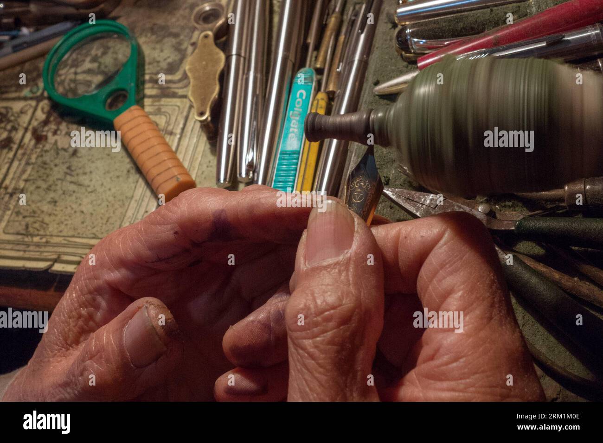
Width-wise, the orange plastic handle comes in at 1.1 inches.
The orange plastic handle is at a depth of 17.6 inches.
